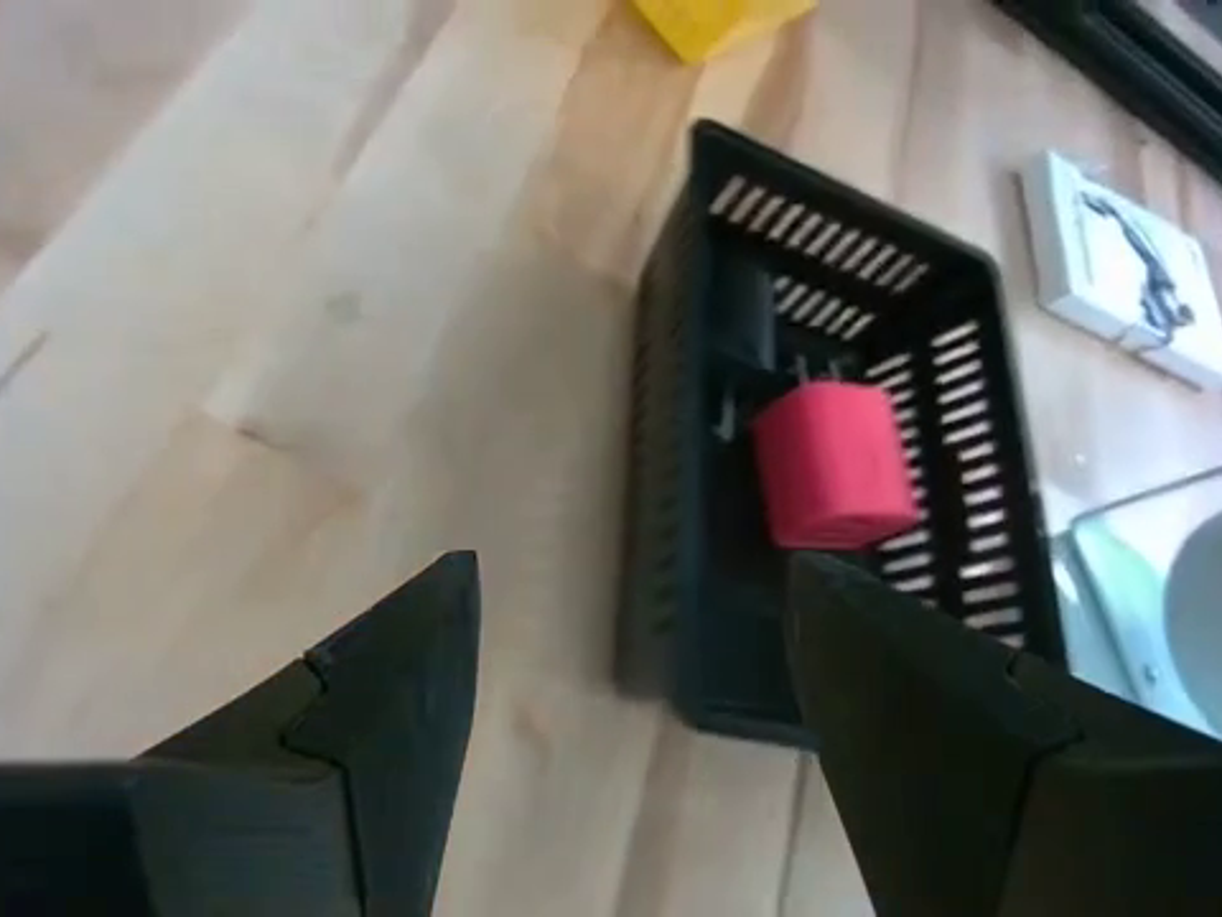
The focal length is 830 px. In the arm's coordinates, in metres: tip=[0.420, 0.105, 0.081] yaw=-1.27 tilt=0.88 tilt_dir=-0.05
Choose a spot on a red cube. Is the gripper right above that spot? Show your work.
Red cube: pixel (828, 459)
Where the gripper would land: (460, 708)
Error right in the picture ≈ 0.090 m
Error up in the picture ≈ 0.066 m
Picture right, in the arm's axes = (cos(yaw), sin(yaw)) = (cos(-1.27), sin(-1.27)) = (0.296, -0.955)
Picture up, in the arm's axes = (-sin(yaw), cos(yaw)) = (0.955, 0.296)
Move = error right × picture right + error up × picture up = 0.090 × (0.296, -0.955) + 0.066 × (0.955, 0.296) = (0.090, -0.066) m
New position = tip + move = (0.420, 0.105) + (0.090, -0.066) = (0.510, 0.039) m
Length of the move = √(0.090² + (-0.066)²) = 0.112 m
Lined up (within 0.02 m)? 0.112 ≥ 0.02, so no
